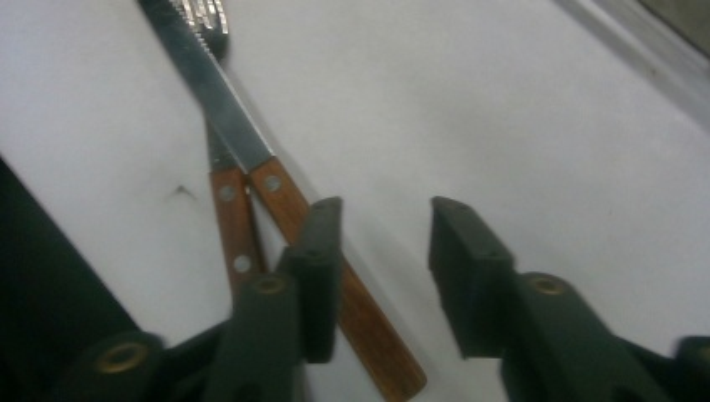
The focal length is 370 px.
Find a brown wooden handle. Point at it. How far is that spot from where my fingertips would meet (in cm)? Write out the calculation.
Where the fingertips would meet: at (383, 222), depth ≈ 11.2 cm
Brown wooden handle: at (240, 247), depth ≈ 13.6 cm
Ahead = object depth − fingertip depth = 13.6 − 11.2 = 2.4 cm
Right of the fingertips ≈ -5.1 cm
Down from the fingertips ≈ 1.1 cm
Total distance = √(ahead² + right² + down²) = √(2.4² + (-5.1)² + 1.1²) = 5.7 cm
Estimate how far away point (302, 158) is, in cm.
14.9
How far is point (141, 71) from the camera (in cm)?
15.6
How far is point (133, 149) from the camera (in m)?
0.151
